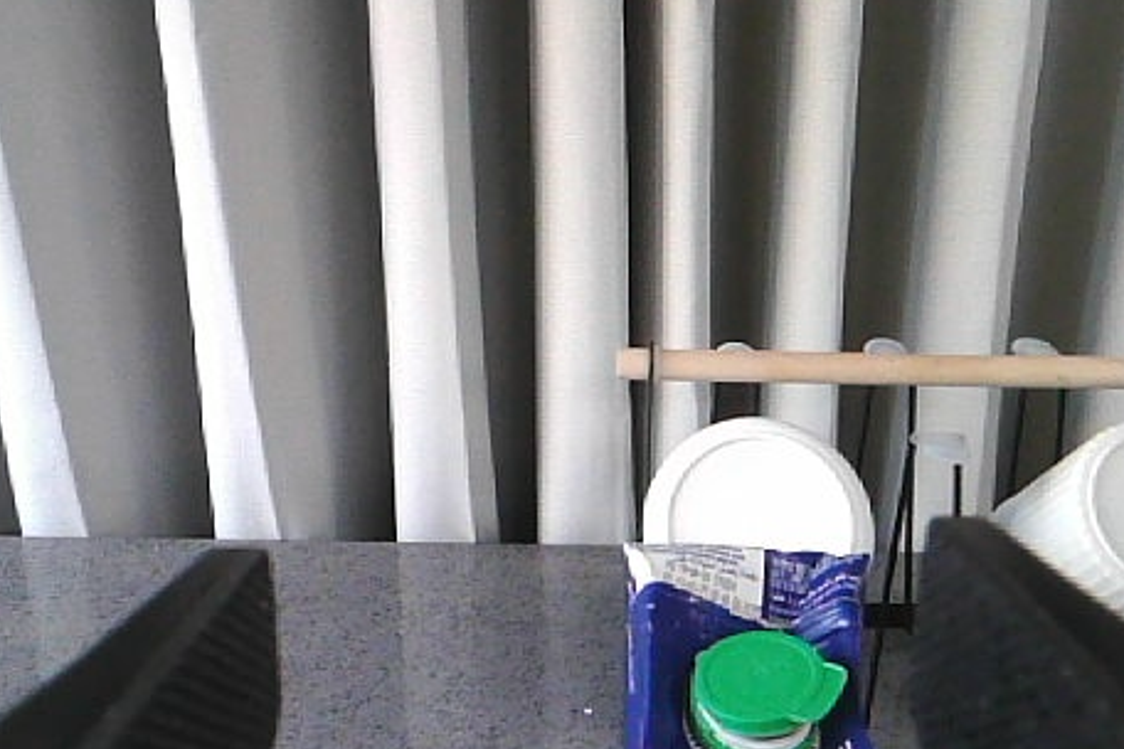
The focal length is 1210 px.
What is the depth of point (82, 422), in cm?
69.0
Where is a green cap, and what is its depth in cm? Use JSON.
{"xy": [762, 686], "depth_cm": 27.8}
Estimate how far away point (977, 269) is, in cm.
60.9
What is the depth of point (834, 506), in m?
0.46
